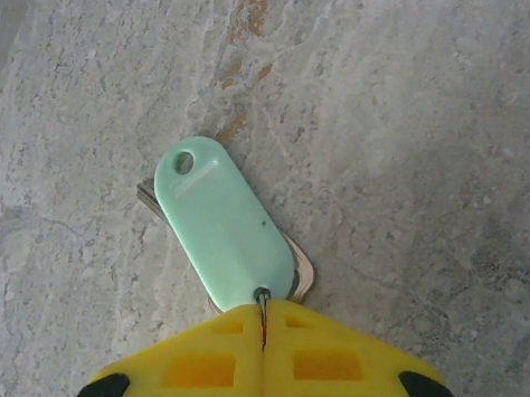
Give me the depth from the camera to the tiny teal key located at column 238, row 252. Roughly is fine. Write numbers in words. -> Four inches
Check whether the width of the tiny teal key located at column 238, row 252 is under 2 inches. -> Yes
